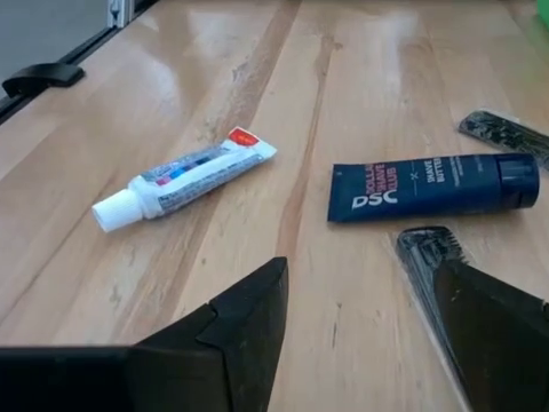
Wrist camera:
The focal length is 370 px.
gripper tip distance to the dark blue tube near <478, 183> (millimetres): 99
